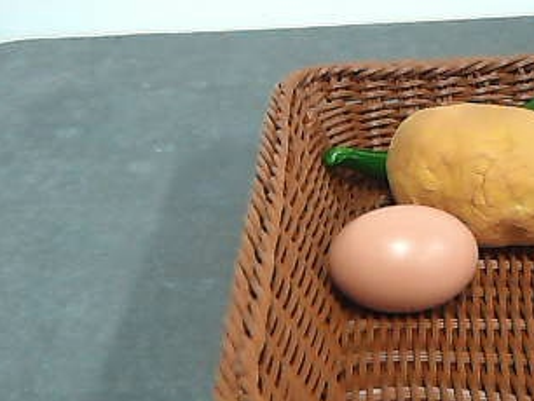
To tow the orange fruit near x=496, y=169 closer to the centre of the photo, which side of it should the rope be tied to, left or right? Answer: Left
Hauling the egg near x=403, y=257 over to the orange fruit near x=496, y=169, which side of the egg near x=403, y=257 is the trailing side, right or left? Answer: Left
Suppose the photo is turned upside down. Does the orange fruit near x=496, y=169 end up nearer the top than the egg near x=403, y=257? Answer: No
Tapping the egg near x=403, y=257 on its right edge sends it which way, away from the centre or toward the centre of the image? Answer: Toward the centre
